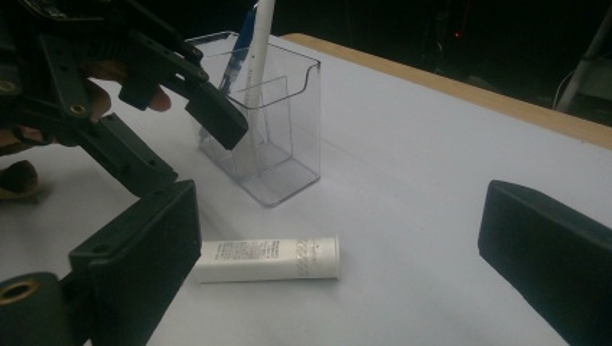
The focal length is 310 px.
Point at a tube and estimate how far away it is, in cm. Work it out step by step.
Position in the image: (267, 260)
Edge pixels: (265, 239), (266, 279)
Apparent size = √((266 − 265)² + (279 − 239)²) = 40 px
Physical size ≈ 2.4 cm
Distance from the camera = focal length × physical size / apparent size = 310 × 2.4 / 40 = 18.6 cm
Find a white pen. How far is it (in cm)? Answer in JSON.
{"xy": [259, 43], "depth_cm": 24.6}
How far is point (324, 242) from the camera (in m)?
0.187
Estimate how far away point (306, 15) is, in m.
1.374
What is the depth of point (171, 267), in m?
0.071
